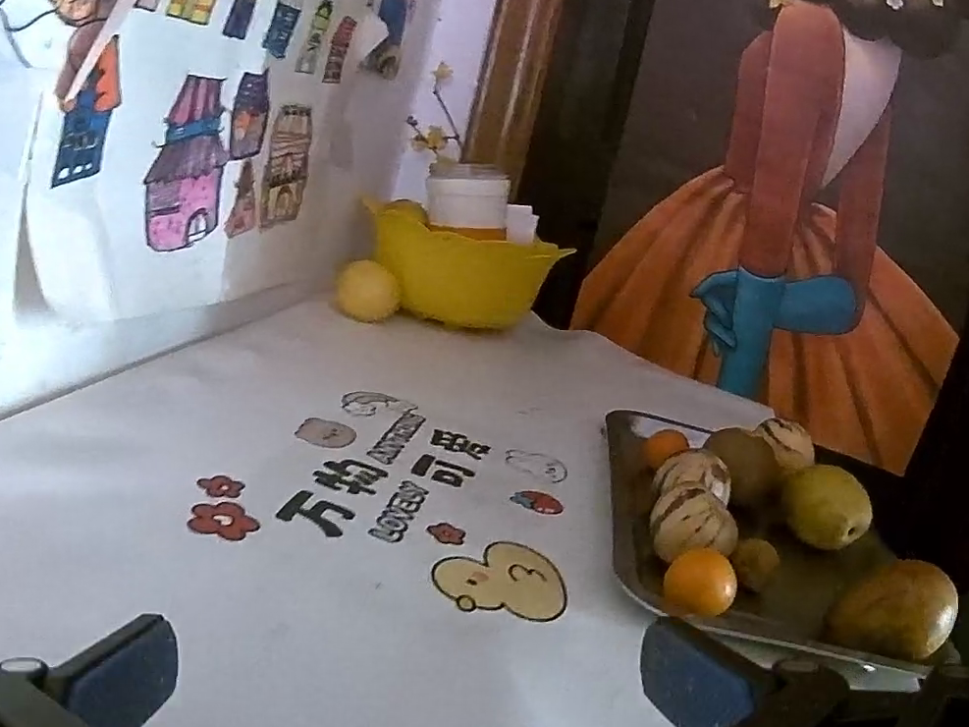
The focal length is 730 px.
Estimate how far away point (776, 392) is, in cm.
98.9
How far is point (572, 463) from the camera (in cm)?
47.2
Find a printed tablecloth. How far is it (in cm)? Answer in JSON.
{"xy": [384, 492], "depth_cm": 37.0}
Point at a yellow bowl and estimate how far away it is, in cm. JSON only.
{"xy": [462, 276], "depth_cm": 66.8}
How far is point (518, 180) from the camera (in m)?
0.80
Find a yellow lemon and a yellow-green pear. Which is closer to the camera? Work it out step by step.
Yellow lemon: pixel (369, 293), depth: about 65.3 cm
Yellow-green pear: pixel (828, 507), depth: about 39.7 cm
Compare the depths: 39.7 < 65.3
Closer: yellow-green pear
